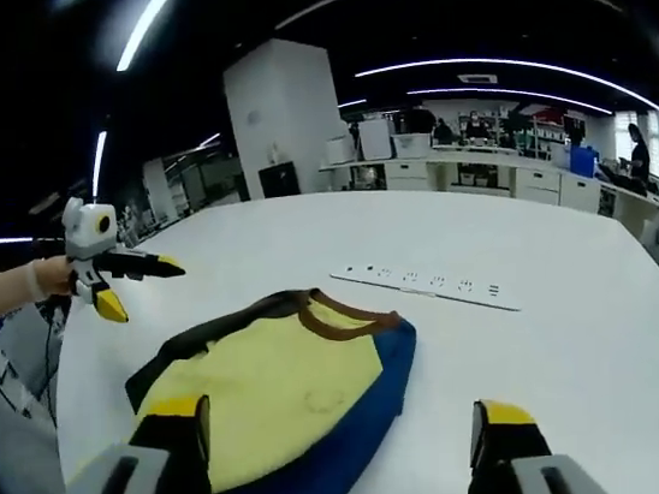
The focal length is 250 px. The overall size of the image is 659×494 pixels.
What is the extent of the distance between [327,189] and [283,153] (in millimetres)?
648

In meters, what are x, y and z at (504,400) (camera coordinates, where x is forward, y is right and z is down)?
(0.151, 0.154, 0.128)

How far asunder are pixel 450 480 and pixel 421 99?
655.9 centimetres

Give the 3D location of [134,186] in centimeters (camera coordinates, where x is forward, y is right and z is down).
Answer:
(444.9, -443.9, -156.3)

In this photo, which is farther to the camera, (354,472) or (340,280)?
(340,280)

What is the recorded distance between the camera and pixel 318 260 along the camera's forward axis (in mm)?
486

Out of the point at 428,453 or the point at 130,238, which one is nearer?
the point at 428,453

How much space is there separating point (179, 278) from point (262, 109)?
2.575 metres

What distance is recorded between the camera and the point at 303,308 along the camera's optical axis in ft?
1.095

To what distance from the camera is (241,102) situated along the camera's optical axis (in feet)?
8.627

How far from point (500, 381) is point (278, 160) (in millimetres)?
2753

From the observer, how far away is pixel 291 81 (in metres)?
2.398

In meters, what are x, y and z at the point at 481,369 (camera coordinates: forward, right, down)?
(0.191, 0.147, 0.113)

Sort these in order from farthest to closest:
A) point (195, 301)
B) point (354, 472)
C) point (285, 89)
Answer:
point (285, 89) → point (195, 301) → point (354, 472)

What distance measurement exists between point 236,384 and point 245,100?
3.186 meters

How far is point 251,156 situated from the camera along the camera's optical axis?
2.837 metres

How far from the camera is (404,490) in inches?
4.26

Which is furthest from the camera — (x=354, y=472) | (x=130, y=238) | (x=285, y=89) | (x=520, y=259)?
(x=130, y=238)

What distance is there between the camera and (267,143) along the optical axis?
2.644 meters

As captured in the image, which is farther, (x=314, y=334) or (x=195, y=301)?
(x=195, y=301)

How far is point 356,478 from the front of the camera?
4.49 inches

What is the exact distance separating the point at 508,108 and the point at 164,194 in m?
8.180

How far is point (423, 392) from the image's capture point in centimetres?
18.8
